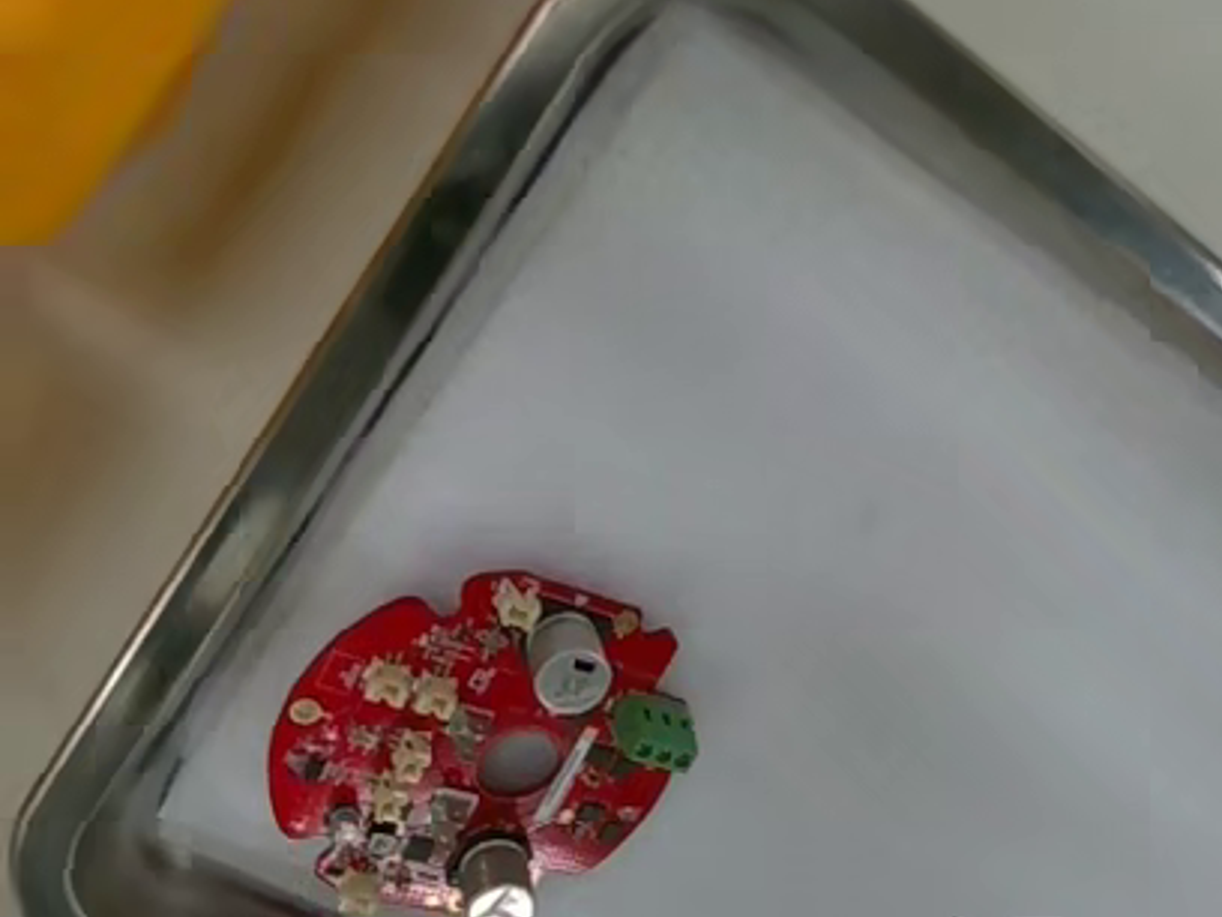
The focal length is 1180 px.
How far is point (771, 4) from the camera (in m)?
0.203
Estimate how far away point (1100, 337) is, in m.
0.259
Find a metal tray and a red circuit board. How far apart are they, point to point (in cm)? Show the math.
Metal tray: pixel (136, 852), depth ≈ 25.8 cm
Red circuit board: pixel (390, 741), depth ≈ 25.5 cm
Offset in the image plane ≈ 6.3 cm
Depth offset = 25.8 - 25.5 = 0.3 cm
Straight-line distance = √(offset in the image plane² + depth offset²) = √(6.3² + 0.3²) = 6.3 cm
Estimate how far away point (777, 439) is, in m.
0.256
